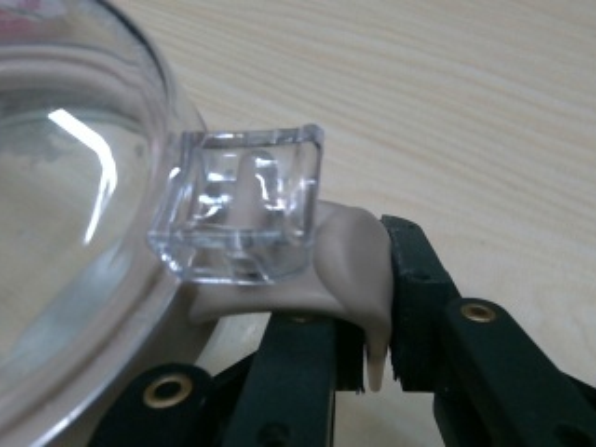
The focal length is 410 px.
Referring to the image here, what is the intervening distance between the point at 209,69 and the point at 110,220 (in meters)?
0.100

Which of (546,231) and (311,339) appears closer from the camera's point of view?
(311,339)

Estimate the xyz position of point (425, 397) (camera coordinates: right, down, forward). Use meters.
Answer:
(0.041, 0.056, 0.127)

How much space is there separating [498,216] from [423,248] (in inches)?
3.61

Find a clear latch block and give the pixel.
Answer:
(243,203)

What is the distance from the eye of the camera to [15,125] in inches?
7.64

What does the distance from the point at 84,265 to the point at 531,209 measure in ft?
0.596

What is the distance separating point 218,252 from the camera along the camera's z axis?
7.7cm

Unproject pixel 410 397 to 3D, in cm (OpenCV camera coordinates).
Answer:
(3.6, 5.6, 12.8)

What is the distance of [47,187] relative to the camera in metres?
0.187

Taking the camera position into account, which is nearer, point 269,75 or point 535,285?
point 535,285

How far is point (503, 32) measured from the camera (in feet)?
0.736

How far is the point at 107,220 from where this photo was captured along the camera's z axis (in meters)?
0.175

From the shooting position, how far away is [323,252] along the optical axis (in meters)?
0.077

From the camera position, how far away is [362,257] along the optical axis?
8.0 centimetres

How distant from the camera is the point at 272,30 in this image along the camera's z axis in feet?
0.784

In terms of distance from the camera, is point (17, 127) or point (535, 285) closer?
point (535, 285)

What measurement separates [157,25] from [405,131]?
0.166m
